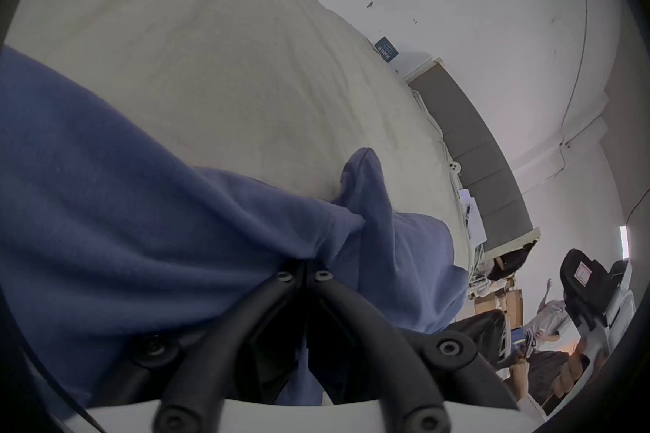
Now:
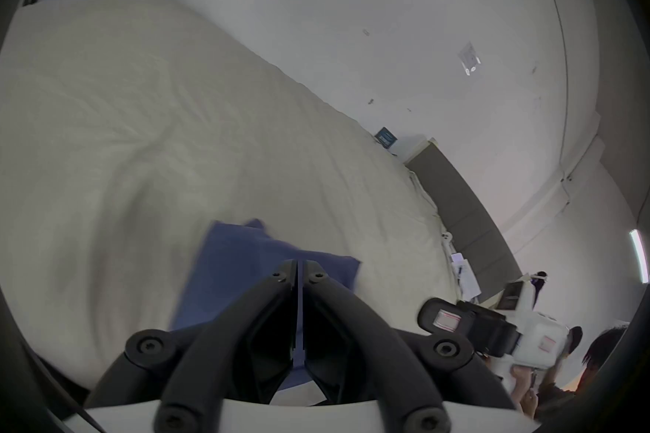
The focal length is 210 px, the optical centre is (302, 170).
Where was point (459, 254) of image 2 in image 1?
[466, 191]
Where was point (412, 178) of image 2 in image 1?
[417, 98]
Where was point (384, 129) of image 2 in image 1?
[384, 39]
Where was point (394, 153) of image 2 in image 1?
[395, 68]
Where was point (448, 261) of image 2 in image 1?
[456, 197]
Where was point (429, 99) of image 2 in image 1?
[438, 14]
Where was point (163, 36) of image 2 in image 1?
out of view
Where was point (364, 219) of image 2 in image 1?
[363, 109]
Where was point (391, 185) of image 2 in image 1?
[395, 92]
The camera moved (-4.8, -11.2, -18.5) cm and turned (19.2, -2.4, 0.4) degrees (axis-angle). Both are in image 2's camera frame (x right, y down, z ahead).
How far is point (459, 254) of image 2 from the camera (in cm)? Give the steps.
In image 1: (466, 191)
Lens distortion: too large to triangulate
Estimated depth ≈ 84.6 cm
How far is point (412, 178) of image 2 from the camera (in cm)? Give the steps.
In image 1: (417, 98)
Lens distortion: too large to triangulate
Estimated depth ≈ 127.5 cm
